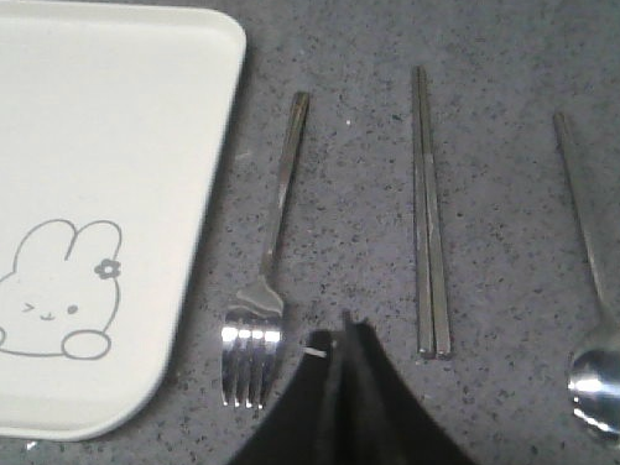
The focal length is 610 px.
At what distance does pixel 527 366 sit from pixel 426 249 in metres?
0.069

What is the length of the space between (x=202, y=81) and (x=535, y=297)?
22.1 centimetres

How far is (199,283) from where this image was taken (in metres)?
0.285

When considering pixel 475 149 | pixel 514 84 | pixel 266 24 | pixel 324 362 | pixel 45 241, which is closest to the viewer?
pixel 324 362

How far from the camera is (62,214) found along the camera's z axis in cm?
30.9

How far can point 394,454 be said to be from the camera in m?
0.073

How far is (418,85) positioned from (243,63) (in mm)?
105

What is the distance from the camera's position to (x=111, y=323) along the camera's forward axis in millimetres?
274

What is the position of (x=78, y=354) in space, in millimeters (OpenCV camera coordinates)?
(-98, 52, 267)

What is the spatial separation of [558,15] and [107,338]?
333mm

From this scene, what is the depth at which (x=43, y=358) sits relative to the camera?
0.875 ft

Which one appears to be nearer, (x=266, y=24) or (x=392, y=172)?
(x=392, y=172)

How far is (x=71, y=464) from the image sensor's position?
0.801 ft

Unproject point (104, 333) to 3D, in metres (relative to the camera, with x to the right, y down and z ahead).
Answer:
(-0.089, 0.044, 0.272)

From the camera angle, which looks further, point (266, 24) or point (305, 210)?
point (266, 24)

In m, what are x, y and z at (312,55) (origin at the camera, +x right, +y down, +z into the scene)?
(0.002, -0.110, 0.374)

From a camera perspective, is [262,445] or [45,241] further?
[45,241]

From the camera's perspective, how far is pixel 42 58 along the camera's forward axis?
375 millimetres

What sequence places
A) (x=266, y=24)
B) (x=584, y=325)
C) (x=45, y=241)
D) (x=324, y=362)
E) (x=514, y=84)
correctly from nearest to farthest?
(x=324, y=362)
(x=584, y=325)
(x=45, y=241)
(x=514, y=84)
(x=266, y=24)

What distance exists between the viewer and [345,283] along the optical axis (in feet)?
0.929

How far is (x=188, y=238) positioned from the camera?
0.960ft

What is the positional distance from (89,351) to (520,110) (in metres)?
0.255

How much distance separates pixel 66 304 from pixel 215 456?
0.098 metres
